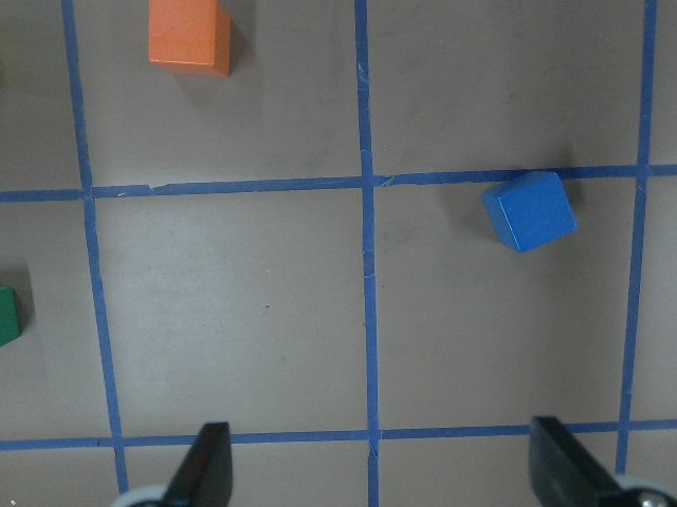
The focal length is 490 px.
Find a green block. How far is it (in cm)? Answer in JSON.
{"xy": [11, 332], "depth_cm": 43.8}
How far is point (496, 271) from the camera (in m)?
0.440
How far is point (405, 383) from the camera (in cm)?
45.9
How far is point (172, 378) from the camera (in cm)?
46.1
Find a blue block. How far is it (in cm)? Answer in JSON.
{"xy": [530, 210], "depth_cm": 37.8}
